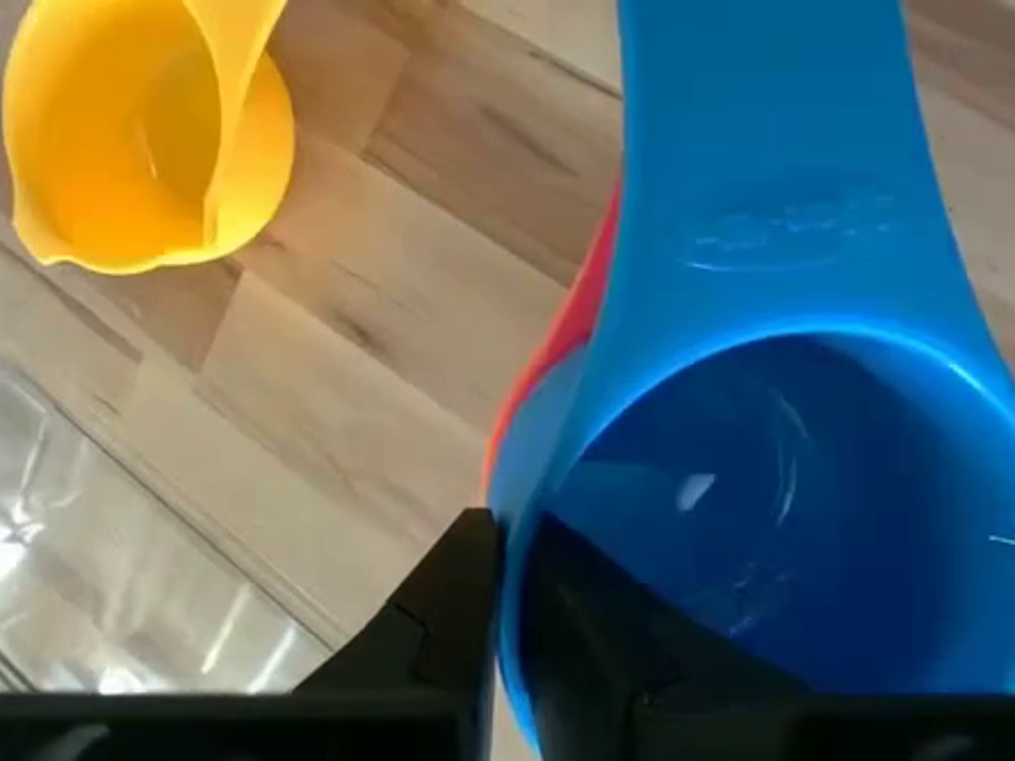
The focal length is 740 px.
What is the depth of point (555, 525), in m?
0.098
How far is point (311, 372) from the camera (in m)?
0.212
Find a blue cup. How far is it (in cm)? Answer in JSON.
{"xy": [781, 440], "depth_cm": 12.2}
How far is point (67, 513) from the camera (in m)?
0.262
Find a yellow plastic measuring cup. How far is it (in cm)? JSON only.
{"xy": [147, 99], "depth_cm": 21.3}
